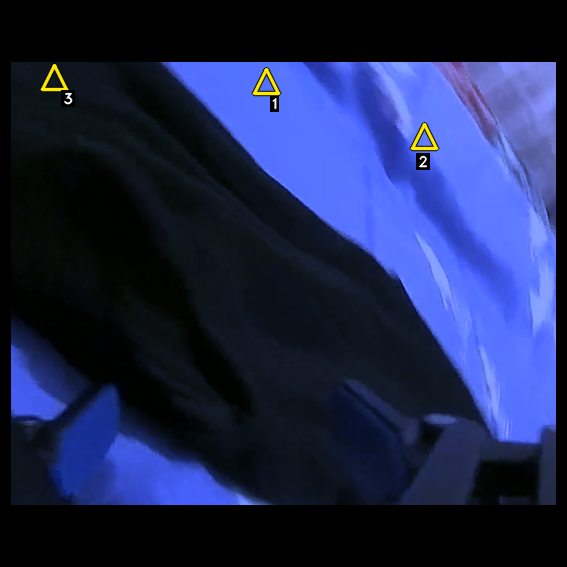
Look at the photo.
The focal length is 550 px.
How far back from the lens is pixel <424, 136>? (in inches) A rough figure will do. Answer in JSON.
{"estimate_in": 28}

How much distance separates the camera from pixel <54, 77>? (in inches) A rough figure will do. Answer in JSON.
{"estimate_in": 8}

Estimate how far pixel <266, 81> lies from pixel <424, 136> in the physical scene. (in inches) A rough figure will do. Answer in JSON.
{"estimate_in": 11}

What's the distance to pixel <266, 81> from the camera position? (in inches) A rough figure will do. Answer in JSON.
{"estimate_in": 20}

